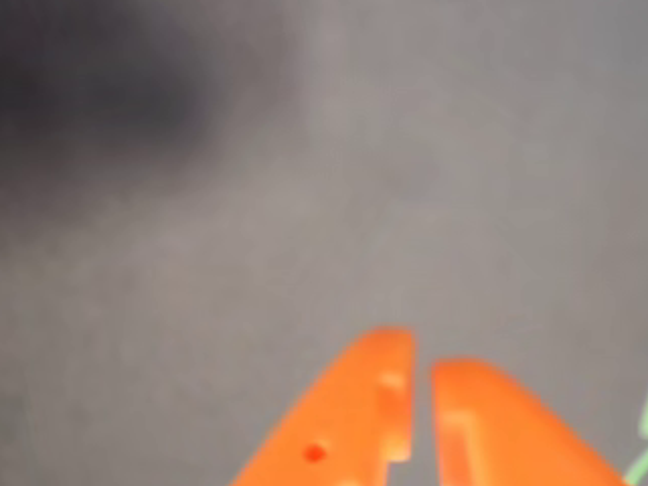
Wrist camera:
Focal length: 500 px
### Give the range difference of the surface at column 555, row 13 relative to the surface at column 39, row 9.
by 1.5 inches

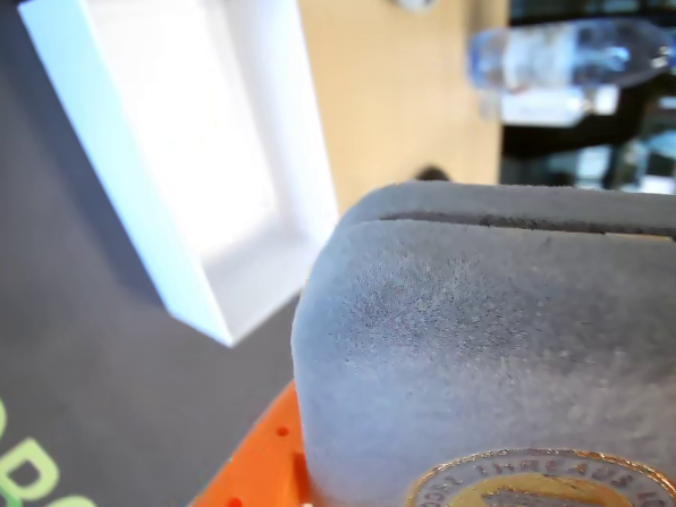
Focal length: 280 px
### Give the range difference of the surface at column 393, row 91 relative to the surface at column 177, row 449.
by 3.2 inches

